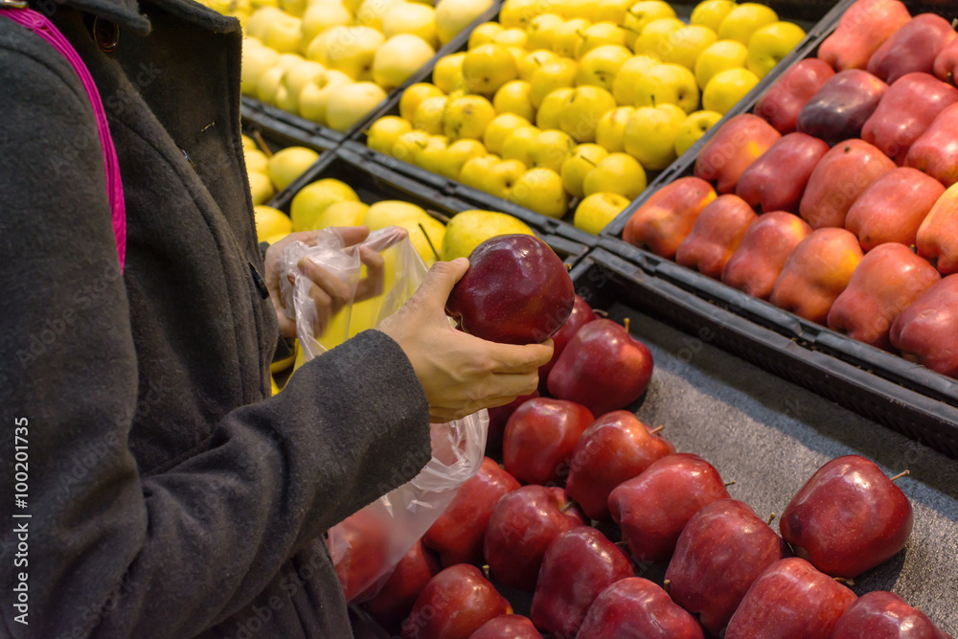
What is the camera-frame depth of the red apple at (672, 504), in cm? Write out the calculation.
Edges: (621, 537), (719, 475)
Physical size across the line of sight ≈ 24.0 cm
Size in the image = sqrt((719 - 621)^2 + (537 - 475)^2) = 116 px
Focal length ≈ 710 px
Depth = focal length * physical size / size in the image = 710 * 24.0 / 116 = 146.9 cm
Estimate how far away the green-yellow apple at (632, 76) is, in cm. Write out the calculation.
Edges: (649, 56), (617, 104)
Physical size across the line of sight ≈ 22.0 cm
Size in the image = sqrt((649 - 617)^2 + (104 - 56)^2) = 58 px
Depth = focal length * physical size / size in the image = 710 * 22.0 / 58 = 269.3 cm
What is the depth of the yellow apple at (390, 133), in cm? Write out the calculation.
Edges: (399, 116), (372, 148)
Physical size across the line of sight ≈ 18.8 cm
Size in the image = sqrt((399 - 372)^2 + (148 - 116)^2) = 42 px
Depth = focal length * physical size / size in the image = 710 * 18.8 / 42 = 317.8 cm
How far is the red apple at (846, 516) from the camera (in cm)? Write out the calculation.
Edges: (797, 555), (881, 470)
Physical size across the line of sight ≈ 22.0 cm
Size in the image = sqrt((881 - 797)^2 + (555 - 470)^2) = 120 px
Depth = focal length * physical size / size in the image = 710 * 22.0 / 120 = 130.2 cm
